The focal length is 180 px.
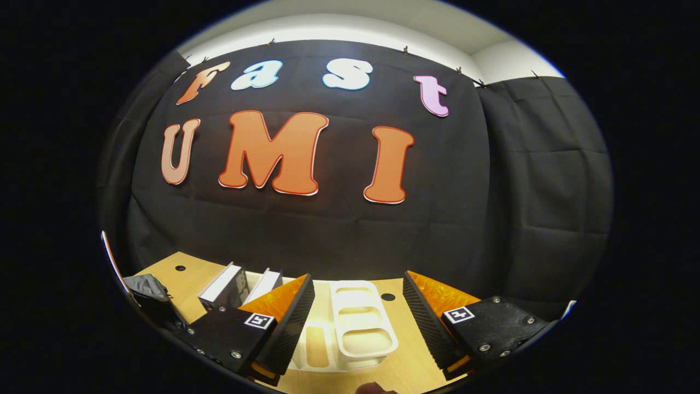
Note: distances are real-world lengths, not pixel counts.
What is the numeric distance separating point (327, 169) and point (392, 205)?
0.269 metres

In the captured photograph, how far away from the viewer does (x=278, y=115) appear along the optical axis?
49.7 centimetres

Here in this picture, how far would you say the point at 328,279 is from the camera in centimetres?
65.5

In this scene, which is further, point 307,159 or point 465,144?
point 465,144

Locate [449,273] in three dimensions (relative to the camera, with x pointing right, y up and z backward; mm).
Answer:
(499, -415, -732)

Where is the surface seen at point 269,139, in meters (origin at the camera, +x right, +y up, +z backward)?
(-0.269, 0.233, -0.503)

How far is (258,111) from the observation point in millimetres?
481

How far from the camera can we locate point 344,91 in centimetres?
52.3

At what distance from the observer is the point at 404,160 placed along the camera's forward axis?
596 millimetres

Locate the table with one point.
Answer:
(405, 349)

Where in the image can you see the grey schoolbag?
(144, 285)

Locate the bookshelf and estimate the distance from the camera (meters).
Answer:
[360, 328], 0.233 meters

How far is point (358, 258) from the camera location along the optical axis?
649mm

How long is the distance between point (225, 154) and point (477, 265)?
4.347 feet

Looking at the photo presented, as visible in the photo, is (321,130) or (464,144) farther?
(464,144)

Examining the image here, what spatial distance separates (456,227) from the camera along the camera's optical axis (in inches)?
26.95

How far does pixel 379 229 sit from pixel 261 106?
26.44 inches

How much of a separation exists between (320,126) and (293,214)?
1.143ft

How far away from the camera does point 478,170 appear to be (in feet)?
2.171

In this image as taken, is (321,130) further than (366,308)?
Yes
